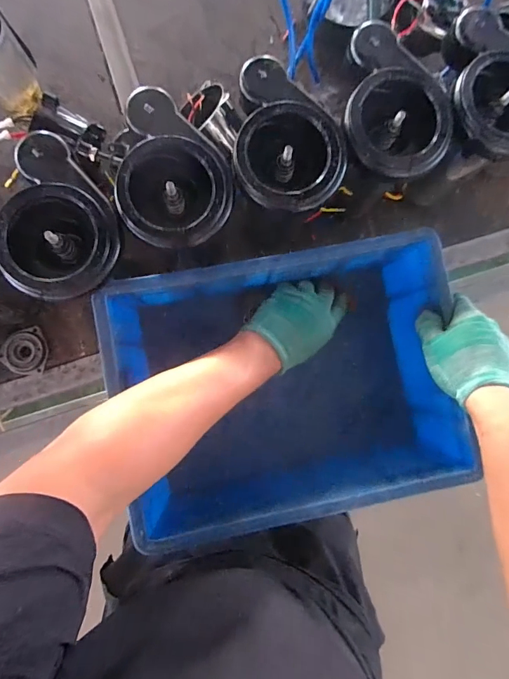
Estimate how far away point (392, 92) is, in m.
0.413
